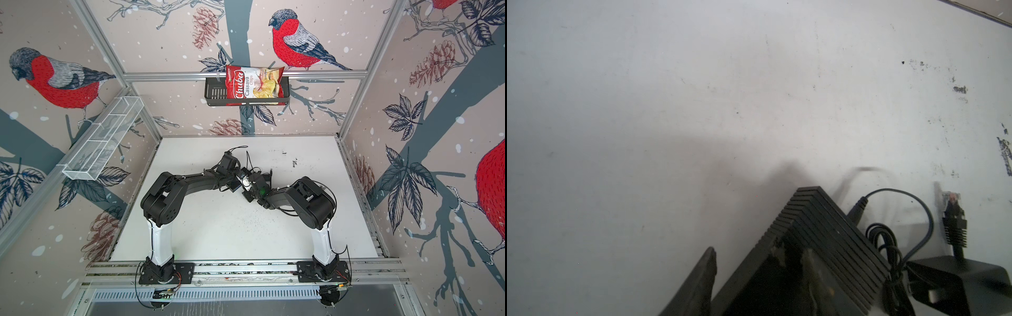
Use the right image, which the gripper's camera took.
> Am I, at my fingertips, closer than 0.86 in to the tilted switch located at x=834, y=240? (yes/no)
No
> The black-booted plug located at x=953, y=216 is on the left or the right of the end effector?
Right
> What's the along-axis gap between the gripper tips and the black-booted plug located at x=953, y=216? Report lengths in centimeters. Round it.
Roughly 5 cm
